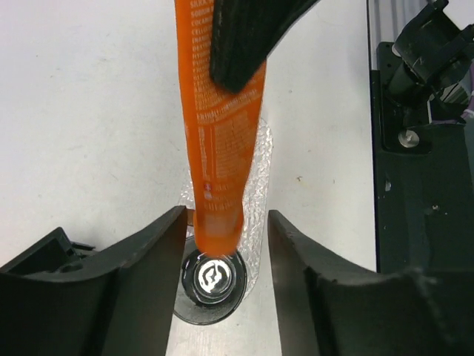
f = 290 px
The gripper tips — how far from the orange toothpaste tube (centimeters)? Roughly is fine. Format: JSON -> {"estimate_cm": 6}
